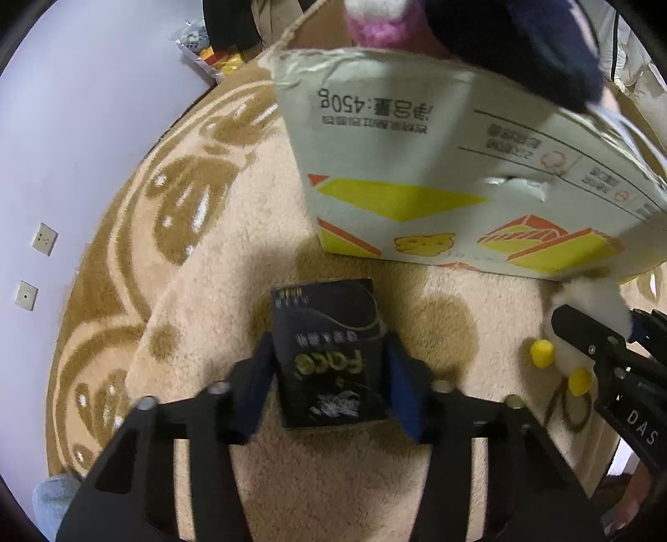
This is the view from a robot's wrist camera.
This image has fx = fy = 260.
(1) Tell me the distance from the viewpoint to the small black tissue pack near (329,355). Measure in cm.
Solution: Roughly 10.1 centimeters.
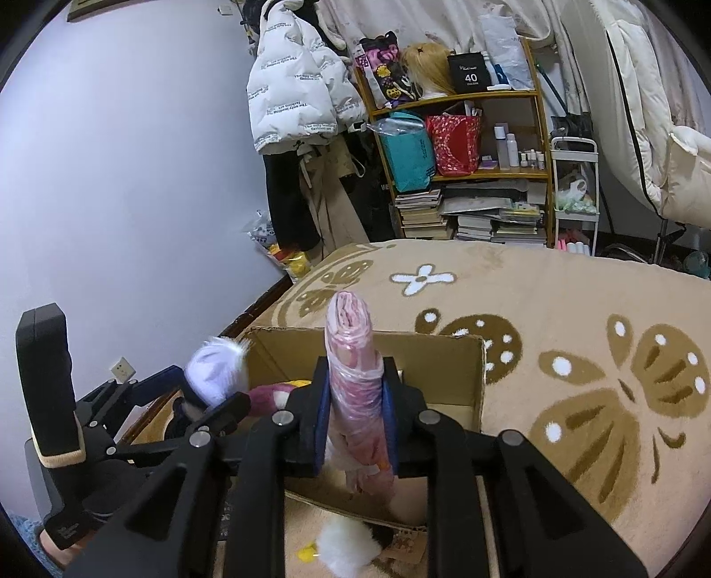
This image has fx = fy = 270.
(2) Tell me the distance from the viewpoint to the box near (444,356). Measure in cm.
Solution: Roughly 21.8 centimeters.
